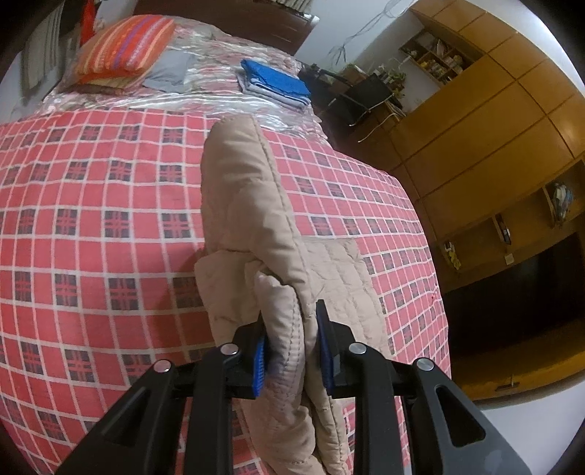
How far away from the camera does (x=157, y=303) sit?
24.5 centimetres

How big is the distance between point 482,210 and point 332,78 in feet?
6.43

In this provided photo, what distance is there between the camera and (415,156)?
1.52 m

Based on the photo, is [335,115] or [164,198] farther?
[335,115]

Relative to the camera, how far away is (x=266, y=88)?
3.541 feet

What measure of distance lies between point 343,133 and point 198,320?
2.23 meters

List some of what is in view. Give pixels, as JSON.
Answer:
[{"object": "checked bed", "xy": [91, 219]}]

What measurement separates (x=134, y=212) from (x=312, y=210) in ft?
1.10

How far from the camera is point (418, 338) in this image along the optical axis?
49.9 centimetres

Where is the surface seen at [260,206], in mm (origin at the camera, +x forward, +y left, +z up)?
(109, 16, 20)

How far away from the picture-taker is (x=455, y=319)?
1.76 m

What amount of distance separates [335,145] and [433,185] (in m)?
0.98

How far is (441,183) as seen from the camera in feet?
4.43

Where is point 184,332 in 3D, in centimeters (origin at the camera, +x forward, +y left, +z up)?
(25.1, 14.0, -11.0)

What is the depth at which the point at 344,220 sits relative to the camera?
503 mm

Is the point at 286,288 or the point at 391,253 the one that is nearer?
the point at 286,288

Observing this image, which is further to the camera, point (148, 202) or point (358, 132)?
point (358, 132)

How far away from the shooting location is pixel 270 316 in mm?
94
